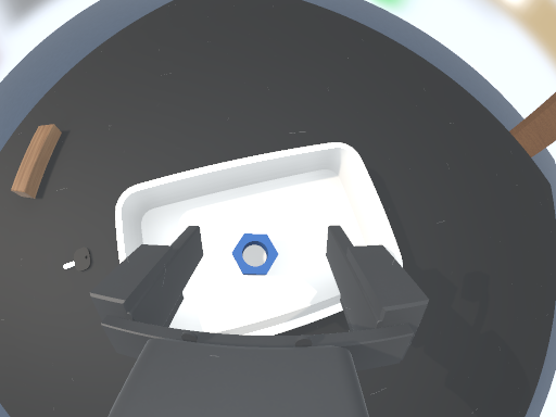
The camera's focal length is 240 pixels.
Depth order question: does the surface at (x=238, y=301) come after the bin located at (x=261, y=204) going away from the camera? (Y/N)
N
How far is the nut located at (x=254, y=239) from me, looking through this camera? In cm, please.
about 22.5 centimeters
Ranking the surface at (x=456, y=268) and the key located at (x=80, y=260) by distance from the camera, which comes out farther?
the surface at (x=456, y=268)
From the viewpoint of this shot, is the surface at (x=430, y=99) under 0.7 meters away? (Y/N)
Y
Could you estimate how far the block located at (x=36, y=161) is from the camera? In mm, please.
about 213 millimeters
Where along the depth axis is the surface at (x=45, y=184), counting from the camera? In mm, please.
about 230 millimeters
